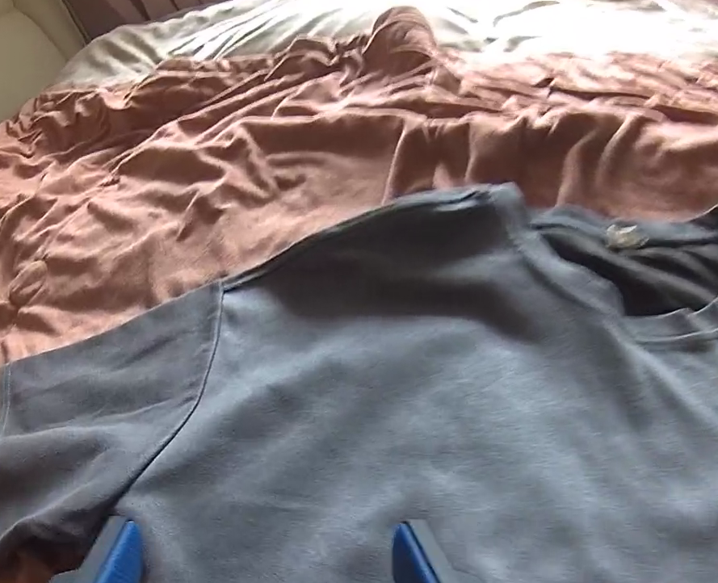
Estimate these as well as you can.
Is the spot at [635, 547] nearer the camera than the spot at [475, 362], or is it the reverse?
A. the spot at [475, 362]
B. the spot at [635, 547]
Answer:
B. the spot at [635, 547]
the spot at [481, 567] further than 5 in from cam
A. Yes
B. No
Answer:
A. Yes
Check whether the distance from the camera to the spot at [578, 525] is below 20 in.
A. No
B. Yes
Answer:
B. Yes
